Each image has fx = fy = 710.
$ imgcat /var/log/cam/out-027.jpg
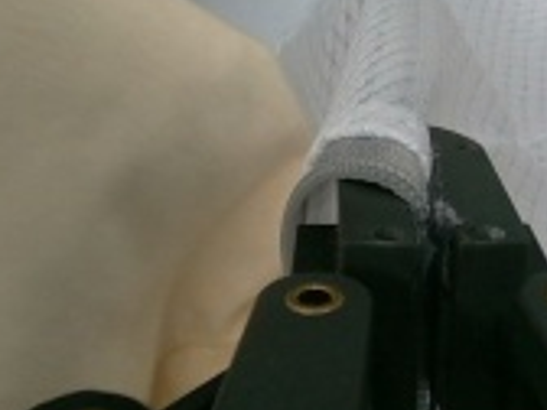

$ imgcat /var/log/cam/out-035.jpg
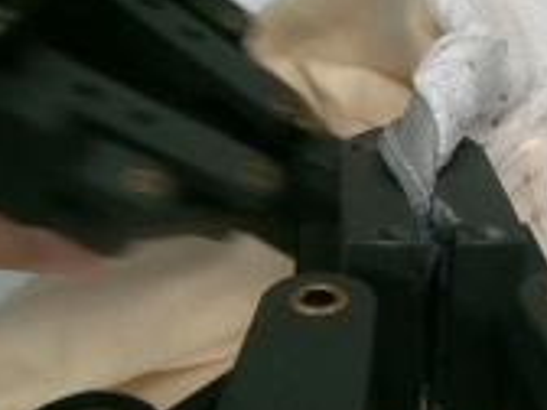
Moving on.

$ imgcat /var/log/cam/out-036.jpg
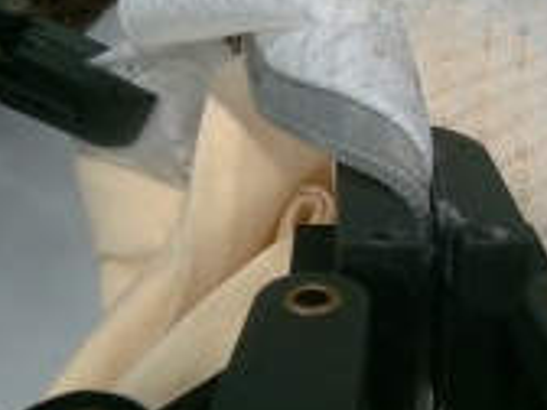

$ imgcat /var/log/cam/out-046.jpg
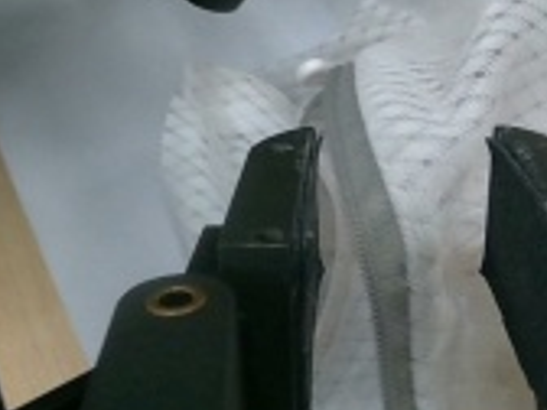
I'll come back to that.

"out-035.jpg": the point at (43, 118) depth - 11.6 cm
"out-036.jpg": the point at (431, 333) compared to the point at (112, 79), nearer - the point at (431, 333)
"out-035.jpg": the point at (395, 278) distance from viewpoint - 8.0 cm
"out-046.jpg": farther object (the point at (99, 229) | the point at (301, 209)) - the point at (99, 229)
